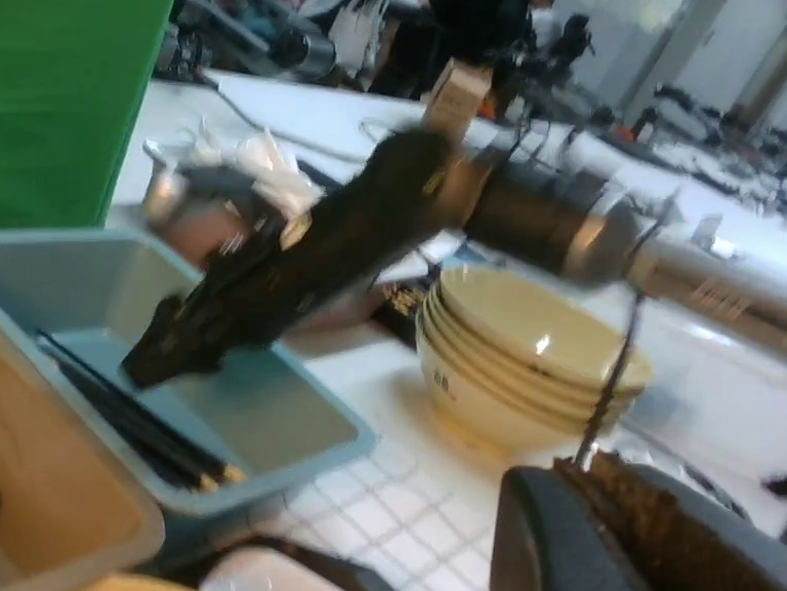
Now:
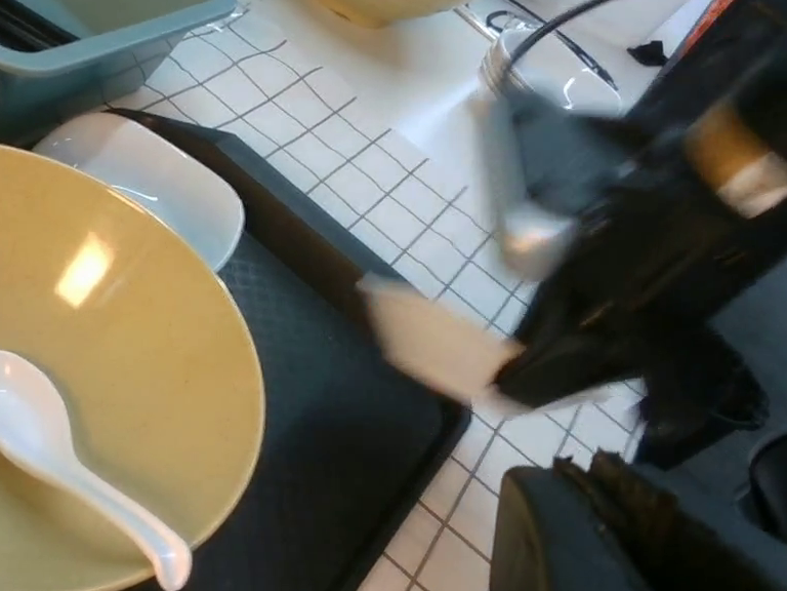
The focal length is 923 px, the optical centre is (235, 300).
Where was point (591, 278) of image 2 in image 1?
out of view
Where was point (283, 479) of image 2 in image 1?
out of view
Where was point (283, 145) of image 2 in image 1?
[418, 576]
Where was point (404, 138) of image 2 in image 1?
hidden
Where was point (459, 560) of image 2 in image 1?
out of view
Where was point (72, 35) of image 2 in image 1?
[223, 462]
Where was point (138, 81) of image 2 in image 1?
[280, 505]
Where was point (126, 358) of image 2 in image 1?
out of view
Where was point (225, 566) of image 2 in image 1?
out of view
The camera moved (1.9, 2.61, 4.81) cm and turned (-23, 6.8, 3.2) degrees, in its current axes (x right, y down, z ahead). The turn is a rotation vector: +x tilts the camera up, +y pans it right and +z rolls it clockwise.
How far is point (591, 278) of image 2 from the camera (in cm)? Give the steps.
Match in image 1: out of view, so can't triangulate
Estimated depth ≈ 35.3 cm
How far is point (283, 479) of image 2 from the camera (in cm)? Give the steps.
Match in image 1: out of view, so can't triangulate
Estimated depth ≈ 48.6 cm
